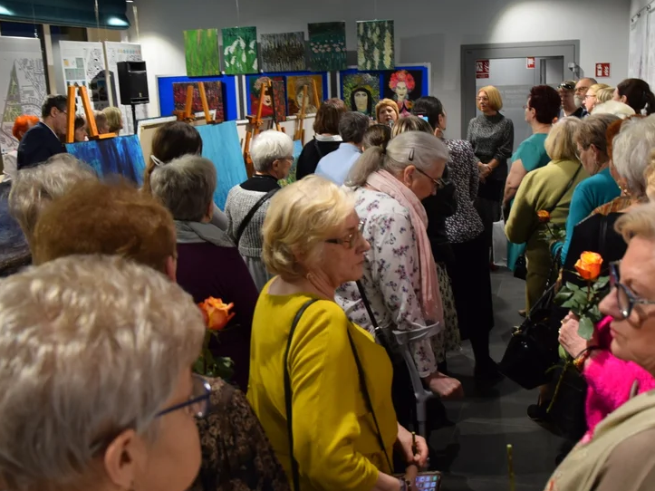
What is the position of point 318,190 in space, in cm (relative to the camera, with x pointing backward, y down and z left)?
(-191, -15, 2)

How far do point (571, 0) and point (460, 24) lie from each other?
1.48m

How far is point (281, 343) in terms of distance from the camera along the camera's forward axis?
169 cm

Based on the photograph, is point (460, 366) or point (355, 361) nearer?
point (355, 361)

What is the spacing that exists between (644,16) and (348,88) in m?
4.17

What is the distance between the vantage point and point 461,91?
9.88 metres

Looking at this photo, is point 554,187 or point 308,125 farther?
point 308,125

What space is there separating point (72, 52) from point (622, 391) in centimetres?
813

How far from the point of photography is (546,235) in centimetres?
365

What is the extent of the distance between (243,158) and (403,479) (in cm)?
442

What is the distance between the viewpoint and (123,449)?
0.82 metres

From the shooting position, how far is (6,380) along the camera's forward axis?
0.78 meters

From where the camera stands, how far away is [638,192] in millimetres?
2266

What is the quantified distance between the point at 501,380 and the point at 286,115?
224 inches

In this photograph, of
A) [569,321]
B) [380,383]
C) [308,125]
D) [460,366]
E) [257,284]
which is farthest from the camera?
[308,125]

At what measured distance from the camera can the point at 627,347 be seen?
1252mm

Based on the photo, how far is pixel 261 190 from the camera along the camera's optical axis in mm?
3515

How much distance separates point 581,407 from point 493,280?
171 inches

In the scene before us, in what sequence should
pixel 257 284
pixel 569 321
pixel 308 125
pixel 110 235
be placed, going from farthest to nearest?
1. pixel 308 125
2. pixel 257 284
3. pixel 569 321
4. pixel 110 235

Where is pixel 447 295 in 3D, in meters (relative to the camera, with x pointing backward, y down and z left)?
(-3.59, 0.26, -0.62)

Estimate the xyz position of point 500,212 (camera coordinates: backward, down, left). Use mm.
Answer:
(-6711, -320, -1677)

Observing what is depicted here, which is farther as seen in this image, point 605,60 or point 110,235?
point 605,60

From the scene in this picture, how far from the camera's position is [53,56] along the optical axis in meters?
9.60
